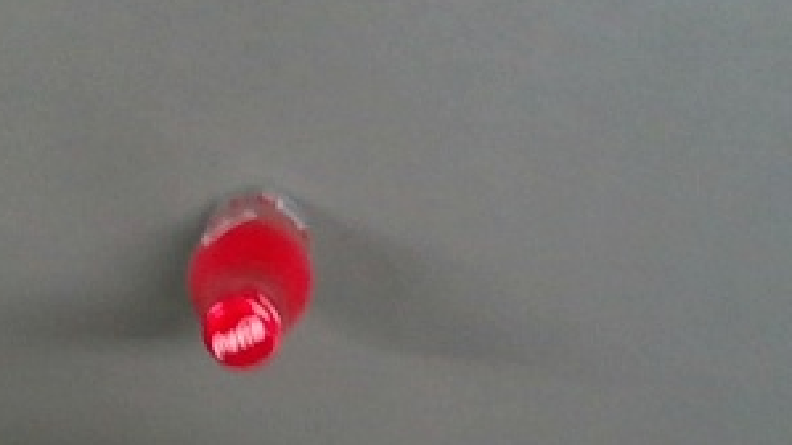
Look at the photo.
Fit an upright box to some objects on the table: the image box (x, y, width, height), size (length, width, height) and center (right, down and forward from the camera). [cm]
- red bottle: [188, 193, 125, 175]; [4.9, 4.5, 15.3]; [-6.2, 1.5, 44.2] cm

